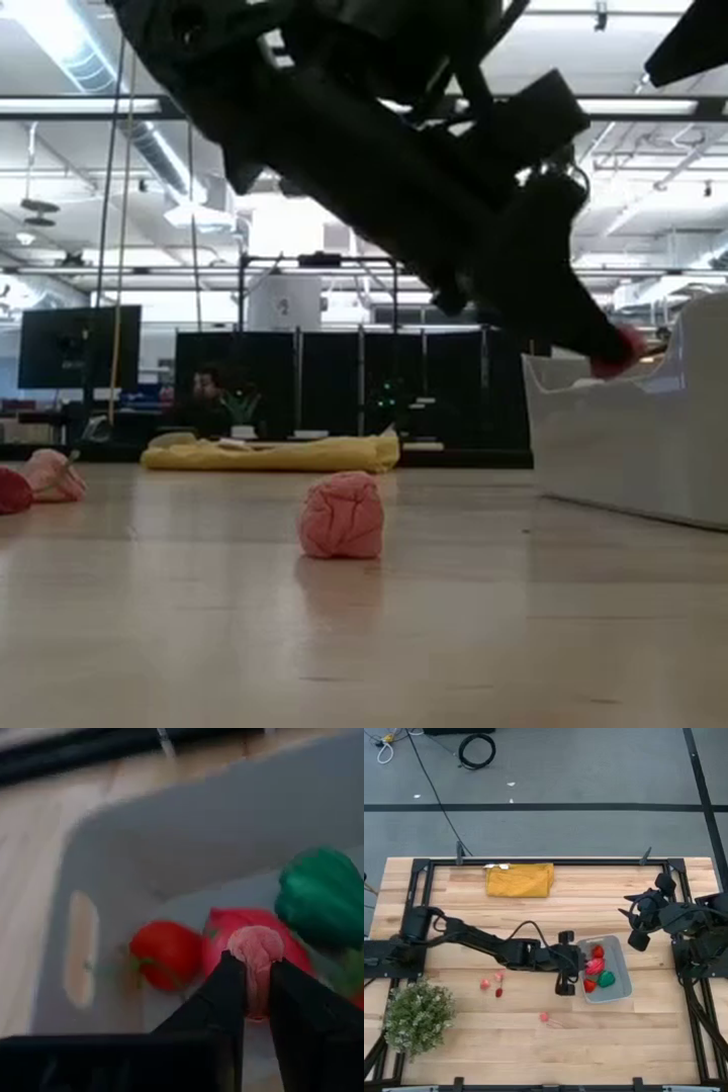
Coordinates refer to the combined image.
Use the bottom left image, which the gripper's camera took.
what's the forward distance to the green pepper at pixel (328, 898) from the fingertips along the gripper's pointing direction I'd say 5.0cm.
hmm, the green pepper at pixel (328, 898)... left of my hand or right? Right for the green pepper at pixel (328, 898).
